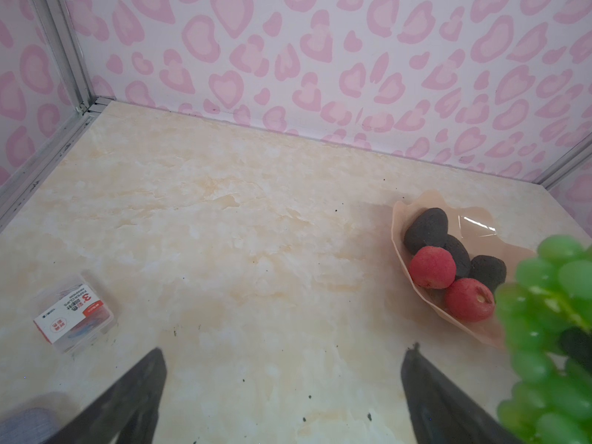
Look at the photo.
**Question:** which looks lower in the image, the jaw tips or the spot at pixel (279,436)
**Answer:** In the image, the spot at pixel (279,436) appears lower than the jaw tips.

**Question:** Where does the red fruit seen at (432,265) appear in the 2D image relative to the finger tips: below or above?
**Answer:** In the 2D image, the red fruit seen at (432,265) is above the finger tips.

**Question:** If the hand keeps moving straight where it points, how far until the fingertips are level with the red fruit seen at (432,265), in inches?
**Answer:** It's 8.3 inches.

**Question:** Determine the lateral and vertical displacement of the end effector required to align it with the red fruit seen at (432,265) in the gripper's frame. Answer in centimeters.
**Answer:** To center the red fruit seen at (432,265) on the tool axis, the gripper moves 20.7 centimeters right and 11.3 centimeters down.

